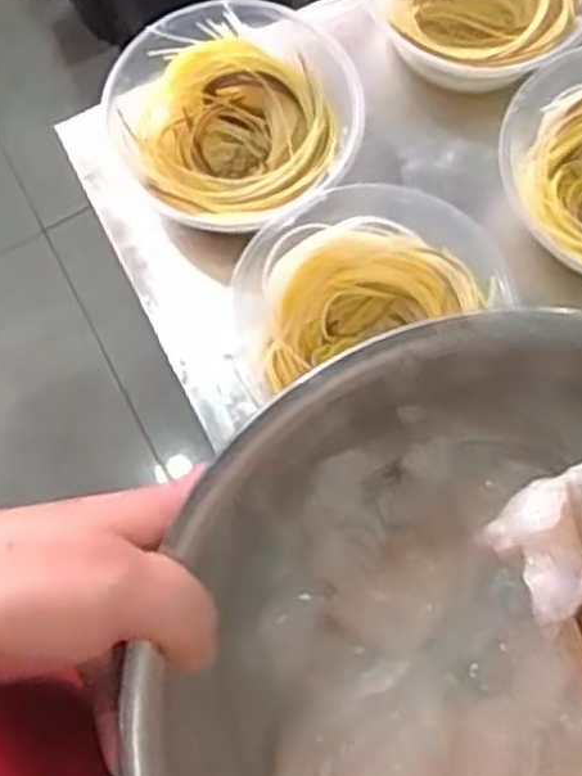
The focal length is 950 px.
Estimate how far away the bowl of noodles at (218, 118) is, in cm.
64.7
